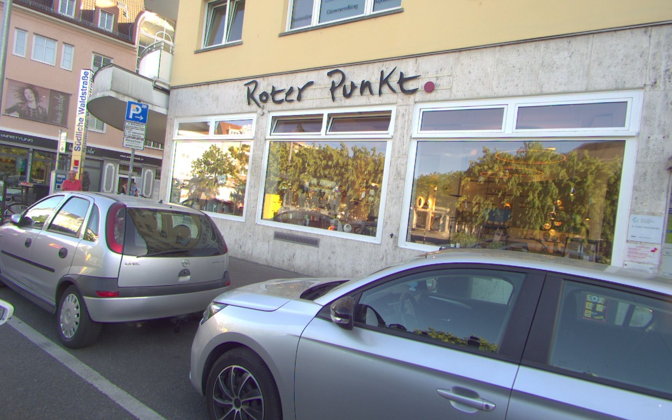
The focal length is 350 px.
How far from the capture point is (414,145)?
638cm

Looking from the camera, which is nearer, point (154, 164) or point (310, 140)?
point (310, 140)

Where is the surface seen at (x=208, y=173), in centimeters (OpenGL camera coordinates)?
(-421, 144, -1130)

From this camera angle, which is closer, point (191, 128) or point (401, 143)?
point (401, 143)

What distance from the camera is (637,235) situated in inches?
185

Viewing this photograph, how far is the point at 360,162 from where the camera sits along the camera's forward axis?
12.4 meters

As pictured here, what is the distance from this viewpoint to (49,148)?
21986 millimetres

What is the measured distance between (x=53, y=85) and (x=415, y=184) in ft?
84.9

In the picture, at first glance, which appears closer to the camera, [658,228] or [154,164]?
[658,228]

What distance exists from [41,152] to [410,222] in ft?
84.7

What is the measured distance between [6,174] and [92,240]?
29.1 m

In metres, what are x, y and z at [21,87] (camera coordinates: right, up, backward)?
(-19.20, 7.69, -20.96)

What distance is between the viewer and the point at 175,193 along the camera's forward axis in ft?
33.7

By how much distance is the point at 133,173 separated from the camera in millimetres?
25387

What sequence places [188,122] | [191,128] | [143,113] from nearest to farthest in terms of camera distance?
[143,113] → [188,122] → [191,128]

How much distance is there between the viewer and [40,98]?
21.6 m

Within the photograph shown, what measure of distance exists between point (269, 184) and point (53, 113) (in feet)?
72.3

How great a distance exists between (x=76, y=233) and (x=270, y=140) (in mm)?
5080

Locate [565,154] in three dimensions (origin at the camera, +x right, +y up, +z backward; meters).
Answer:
(4.08, 1.13, -6.18)

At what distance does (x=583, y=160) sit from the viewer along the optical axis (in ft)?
36.5

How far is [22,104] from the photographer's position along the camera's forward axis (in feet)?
69.1

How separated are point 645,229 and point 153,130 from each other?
14.2m

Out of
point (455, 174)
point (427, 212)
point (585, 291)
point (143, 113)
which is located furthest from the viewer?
point (427, 212)
